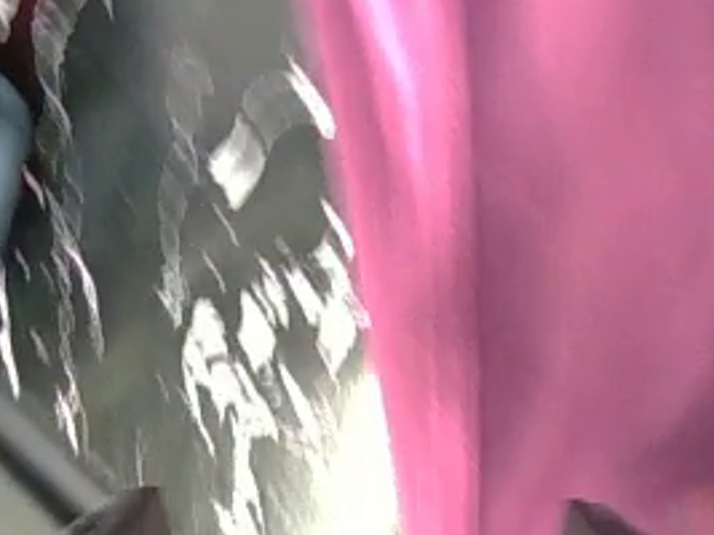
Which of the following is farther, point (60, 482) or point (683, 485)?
point (60, 482)

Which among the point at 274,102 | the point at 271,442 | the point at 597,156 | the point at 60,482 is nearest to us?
the point at 597,156

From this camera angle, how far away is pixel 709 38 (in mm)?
137

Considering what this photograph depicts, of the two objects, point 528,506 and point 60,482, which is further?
point 60,482

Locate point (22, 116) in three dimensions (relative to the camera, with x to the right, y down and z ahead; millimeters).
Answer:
(-89, -40, 285)

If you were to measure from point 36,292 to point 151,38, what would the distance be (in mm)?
108

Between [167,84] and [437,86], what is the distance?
0.111 meters

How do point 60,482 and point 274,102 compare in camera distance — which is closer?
point 274,102

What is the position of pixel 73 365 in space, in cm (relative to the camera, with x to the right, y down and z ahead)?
(-8.6, 3.0, 31.6)

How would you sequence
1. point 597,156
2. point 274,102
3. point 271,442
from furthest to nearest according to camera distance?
1. point 271,442
2. point 274,102
3. point 597,156

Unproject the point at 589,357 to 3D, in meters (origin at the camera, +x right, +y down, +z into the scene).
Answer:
(0.034, 0.013, 0.153)

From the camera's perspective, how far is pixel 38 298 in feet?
1.048

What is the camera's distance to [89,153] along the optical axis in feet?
0.905

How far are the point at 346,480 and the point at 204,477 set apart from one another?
0.058m

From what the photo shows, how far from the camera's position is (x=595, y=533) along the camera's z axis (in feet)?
0.402

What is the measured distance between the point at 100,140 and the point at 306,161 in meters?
0.076

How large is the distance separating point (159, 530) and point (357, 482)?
10.0 centimetres

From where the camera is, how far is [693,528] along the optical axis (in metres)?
0.156

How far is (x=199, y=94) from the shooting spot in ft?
0.780

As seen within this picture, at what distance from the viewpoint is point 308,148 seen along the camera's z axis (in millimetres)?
218

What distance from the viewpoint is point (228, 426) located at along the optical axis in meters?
0.267

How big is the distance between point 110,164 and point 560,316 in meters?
0.153

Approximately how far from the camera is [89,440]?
32.3 centimetres
